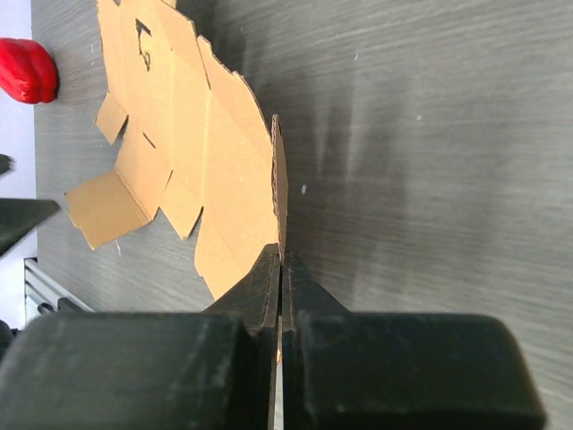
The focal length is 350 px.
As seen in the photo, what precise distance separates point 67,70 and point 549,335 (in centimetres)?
58.4

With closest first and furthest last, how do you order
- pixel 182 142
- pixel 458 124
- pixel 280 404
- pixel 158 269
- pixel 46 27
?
1. pixel 458 124
2. pixel 280 404
3. pixel 182 142
4. pixel 158 269
5. pixel 46 27

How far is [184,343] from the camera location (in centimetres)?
3.3

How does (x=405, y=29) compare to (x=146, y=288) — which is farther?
(x=146, y=288)

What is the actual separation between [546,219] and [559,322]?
43 millimetres

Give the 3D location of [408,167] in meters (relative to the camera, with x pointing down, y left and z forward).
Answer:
(-0.025, -0.063, 0.182)

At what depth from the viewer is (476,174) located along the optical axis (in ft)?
0.531

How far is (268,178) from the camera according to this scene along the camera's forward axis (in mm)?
187

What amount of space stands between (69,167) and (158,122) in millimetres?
276

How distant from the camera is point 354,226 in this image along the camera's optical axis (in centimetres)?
20.5

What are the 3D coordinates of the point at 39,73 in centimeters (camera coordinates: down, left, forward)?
(-19.6, 34.3, 48.0)

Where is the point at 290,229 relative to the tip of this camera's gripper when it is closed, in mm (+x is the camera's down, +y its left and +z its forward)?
(-8, -5, 86)

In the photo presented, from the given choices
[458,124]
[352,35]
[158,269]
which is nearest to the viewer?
[458,124]

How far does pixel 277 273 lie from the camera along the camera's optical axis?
0.112m

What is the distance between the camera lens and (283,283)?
104 mm

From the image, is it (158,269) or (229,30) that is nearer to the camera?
(229,30)

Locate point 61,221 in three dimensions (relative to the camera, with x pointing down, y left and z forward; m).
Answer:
(0.011, 0.343, 0.526)

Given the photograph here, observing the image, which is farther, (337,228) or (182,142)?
(182,142)

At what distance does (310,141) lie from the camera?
222 millimetres

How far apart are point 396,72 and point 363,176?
5.8cm

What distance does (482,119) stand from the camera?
0.159 meters

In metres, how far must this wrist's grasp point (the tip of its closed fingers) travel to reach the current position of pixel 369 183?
0.077

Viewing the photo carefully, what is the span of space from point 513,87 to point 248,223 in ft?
0.508

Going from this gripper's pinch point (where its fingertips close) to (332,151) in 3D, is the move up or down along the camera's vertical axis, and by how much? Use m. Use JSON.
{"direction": "up", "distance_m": 0.056}

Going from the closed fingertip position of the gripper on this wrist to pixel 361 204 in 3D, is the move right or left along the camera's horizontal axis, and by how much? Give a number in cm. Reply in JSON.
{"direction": "right", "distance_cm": 4.5}

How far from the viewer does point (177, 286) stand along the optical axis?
328 millimetres

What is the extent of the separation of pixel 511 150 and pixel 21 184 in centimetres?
75.4
